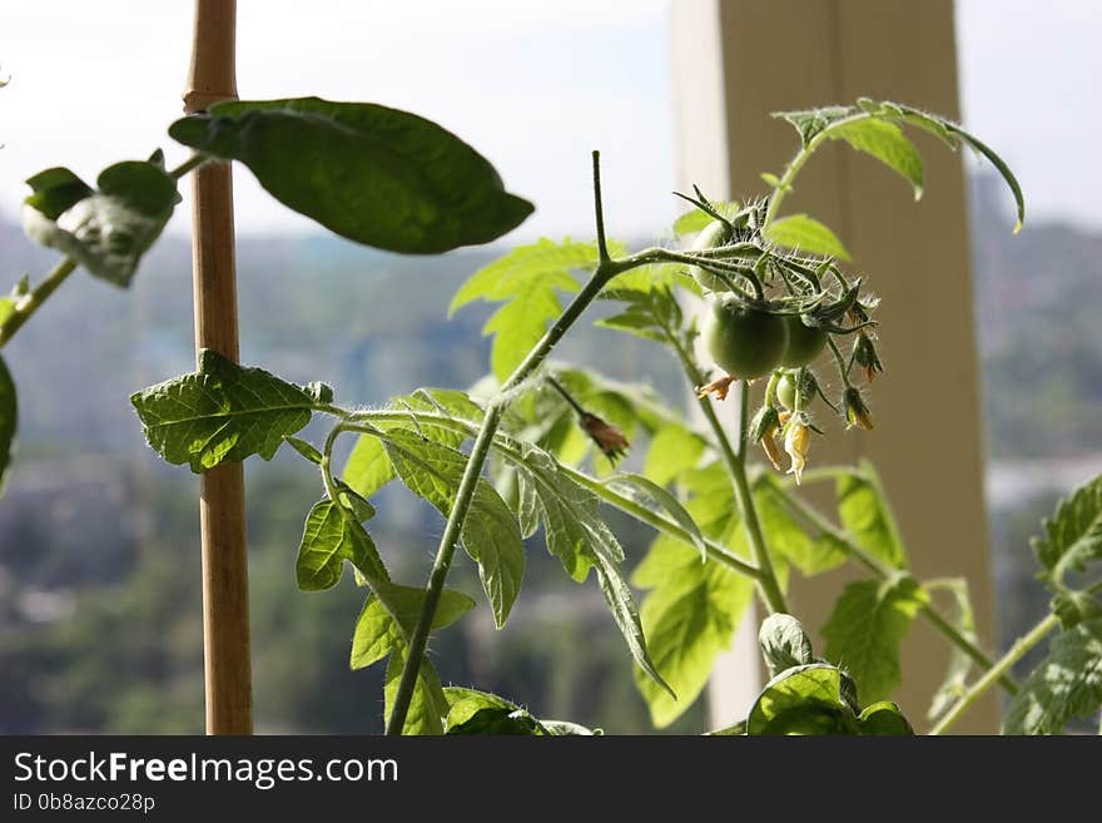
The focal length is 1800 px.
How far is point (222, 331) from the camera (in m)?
0.452
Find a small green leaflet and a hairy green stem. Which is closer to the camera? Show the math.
Small green leaflet: at (362, 170), depth: about 36.4 cm
Hairy green stem: at (565, 470), depth: about 48.3 cm
Depths: 36.4 < 48.3
Closer to the camera: small green leaflet
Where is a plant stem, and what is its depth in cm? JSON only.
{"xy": [482, 452], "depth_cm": 40.7}
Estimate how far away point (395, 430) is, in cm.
47.2
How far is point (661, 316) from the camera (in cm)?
55.2
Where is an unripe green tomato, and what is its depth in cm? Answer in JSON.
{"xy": [743, 338], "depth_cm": 40.1}
